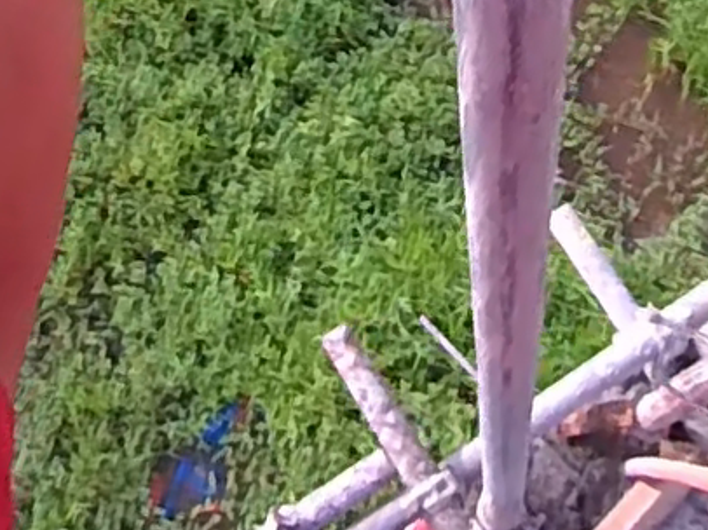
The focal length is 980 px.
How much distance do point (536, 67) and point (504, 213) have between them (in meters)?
0.119

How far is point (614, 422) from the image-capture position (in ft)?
4.547

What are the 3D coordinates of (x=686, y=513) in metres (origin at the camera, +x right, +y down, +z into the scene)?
(0.445, 0.327, 1.354)

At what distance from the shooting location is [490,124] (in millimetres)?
432

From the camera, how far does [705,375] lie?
112.1 cm

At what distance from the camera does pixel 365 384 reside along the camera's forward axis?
50.97 inches

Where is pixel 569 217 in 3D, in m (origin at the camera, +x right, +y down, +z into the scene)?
(0.317, -0.072, 1.435)

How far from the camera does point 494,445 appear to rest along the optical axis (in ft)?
2.921

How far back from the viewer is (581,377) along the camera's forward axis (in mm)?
1398

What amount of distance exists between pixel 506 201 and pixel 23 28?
0.866 ft

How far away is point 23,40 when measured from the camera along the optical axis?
30.0 cm

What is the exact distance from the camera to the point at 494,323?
646 millimetres

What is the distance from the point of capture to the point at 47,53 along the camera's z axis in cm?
31.1

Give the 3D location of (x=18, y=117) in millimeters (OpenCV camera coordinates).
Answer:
(-107, -48, 313)
